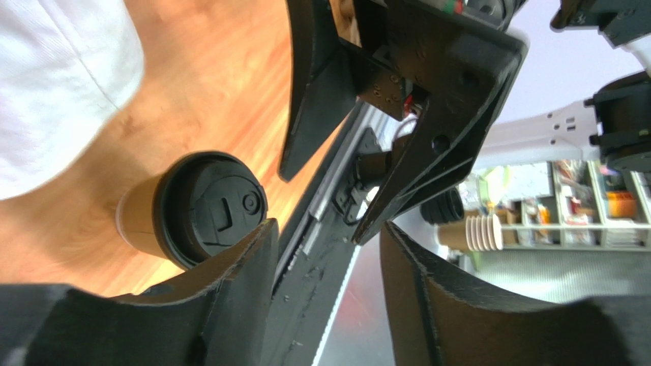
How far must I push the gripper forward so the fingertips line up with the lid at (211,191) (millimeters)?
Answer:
approx. 56 mm
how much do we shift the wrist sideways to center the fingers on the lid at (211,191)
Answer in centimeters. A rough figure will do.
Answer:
8 cm left
